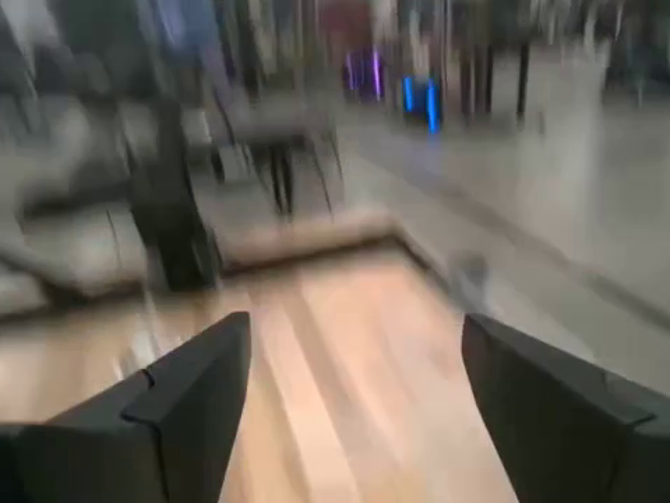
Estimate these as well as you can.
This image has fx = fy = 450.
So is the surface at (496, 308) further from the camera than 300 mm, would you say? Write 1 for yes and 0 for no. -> 1
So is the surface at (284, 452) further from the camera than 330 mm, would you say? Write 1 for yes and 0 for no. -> 1
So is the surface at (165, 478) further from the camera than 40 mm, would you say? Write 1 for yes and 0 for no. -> 1
